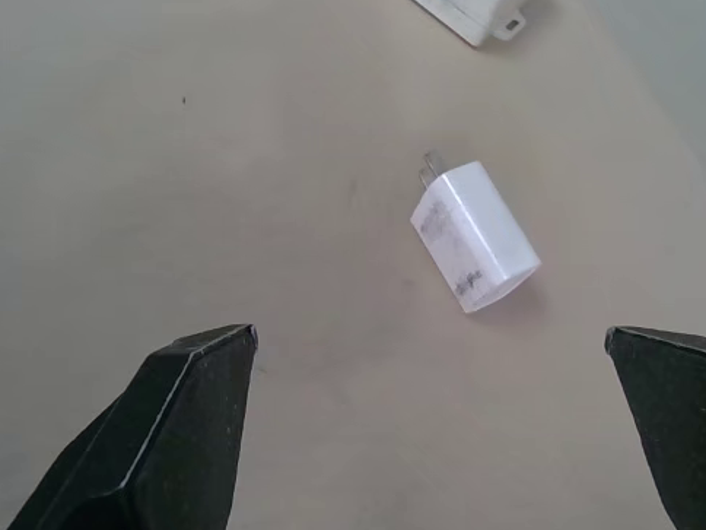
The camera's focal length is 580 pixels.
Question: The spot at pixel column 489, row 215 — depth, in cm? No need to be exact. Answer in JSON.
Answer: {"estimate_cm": 21}

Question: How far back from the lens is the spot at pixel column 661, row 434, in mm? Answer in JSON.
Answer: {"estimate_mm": 82}

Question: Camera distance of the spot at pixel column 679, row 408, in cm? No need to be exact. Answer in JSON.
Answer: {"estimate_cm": 8}

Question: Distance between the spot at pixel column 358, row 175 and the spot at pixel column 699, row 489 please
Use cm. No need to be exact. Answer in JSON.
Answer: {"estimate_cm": 19}

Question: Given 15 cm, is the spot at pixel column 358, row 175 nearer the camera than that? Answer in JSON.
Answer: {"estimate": false}

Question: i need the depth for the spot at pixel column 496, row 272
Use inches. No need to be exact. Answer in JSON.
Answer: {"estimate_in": 8}

